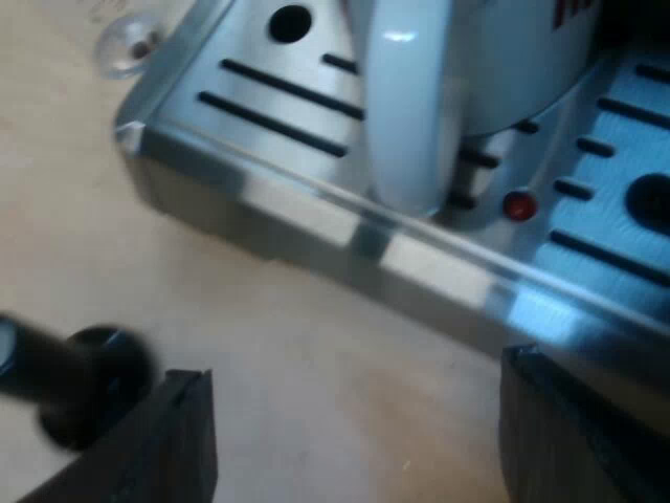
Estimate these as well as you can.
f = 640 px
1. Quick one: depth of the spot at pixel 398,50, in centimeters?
About 12.6 centimeters
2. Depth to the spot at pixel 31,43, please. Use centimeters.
About 35.0 centimeters
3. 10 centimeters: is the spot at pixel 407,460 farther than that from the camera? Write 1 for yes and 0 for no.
1
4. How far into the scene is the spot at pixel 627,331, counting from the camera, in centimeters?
About 17.8 centimeters
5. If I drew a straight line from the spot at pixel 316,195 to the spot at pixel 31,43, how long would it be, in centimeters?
About 23.1 centimeters
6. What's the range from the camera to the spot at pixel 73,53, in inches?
About 13.4 inches
